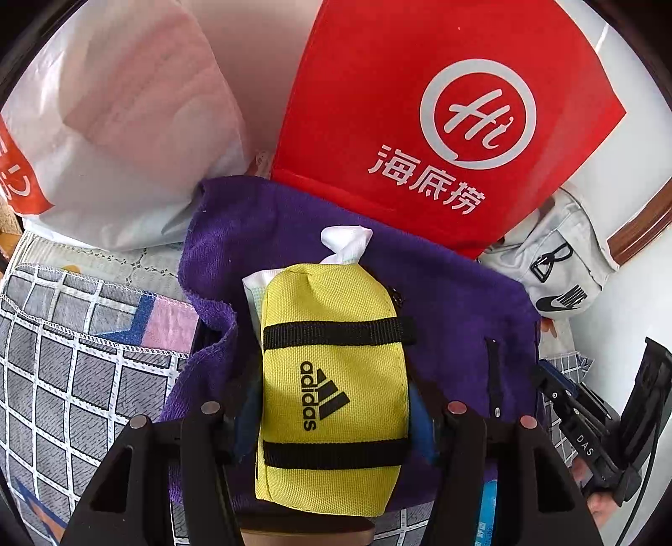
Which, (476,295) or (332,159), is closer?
(332,159)

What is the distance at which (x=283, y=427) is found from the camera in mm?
86

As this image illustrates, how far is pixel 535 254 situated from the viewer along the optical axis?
0.24 metres

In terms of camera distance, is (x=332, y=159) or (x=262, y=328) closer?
(x=262, y=328)

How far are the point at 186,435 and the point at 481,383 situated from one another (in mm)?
257

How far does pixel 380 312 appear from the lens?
0.11 meters

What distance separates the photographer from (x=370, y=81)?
0.11 meters

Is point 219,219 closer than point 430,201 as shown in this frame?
Yes

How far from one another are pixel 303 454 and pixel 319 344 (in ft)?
0.14

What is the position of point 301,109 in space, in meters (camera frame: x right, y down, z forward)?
(-0.019, -0.114, 0.131)

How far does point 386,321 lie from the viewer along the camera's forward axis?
0.10m

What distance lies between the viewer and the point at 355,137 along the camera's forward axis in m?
0.15

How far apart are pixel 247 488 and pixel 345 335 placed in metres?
0.09

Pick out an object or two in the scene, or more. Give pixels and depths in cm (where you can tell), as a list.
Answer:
- purple towel [444, 303]: 24.0 cm
- white plastic bag [117, 125]
- white glove [346, 243]

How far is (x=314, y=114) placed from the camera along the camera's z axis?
0.438 feet

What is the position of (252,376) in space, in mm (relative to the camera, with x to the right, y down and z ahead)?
(-31, 33, 93)

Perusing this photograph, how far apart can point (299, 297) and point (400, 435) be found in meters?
0.07

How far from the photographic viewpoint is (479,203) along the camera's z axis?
0.590 feet
